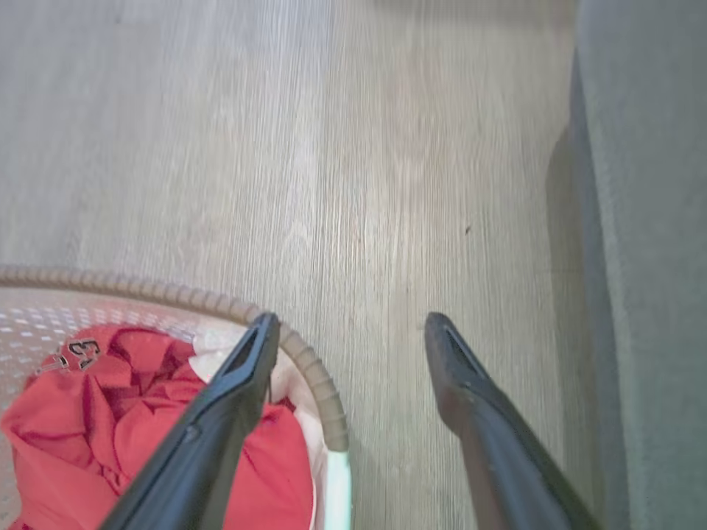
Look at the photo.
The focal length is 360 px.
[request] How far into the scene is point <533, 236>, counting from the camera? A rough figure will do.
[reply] Somewhere near 31 cm.
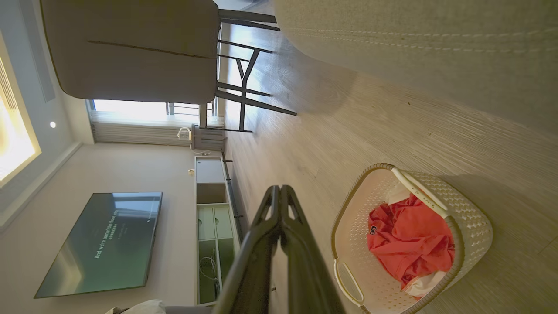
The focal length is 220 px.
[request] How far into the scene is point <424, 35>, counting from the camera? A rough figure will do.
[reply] Somewhere near 16 cm.
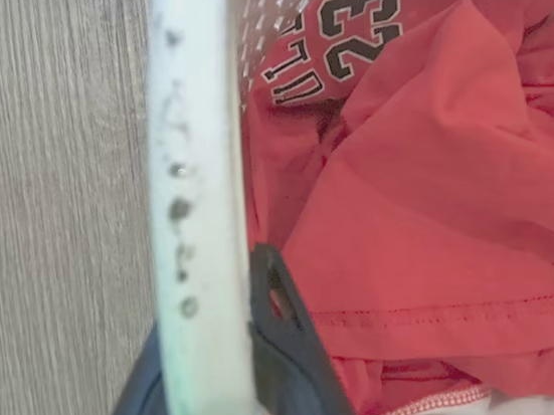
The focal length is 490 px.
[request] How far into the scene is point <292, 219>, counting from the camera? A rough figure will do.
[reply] Somewhere near 17 cm.
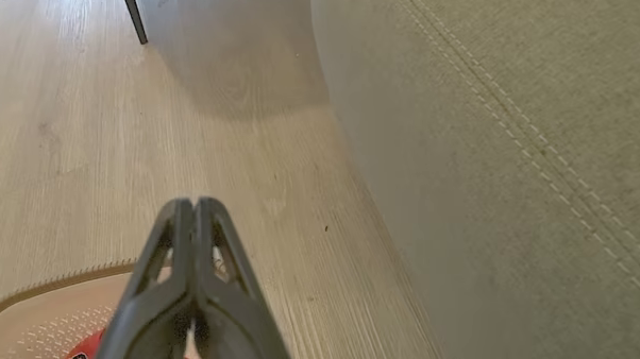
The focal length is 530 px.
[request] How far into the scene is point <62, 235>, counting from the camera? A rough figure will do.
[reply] Somewhere near 73 cm.
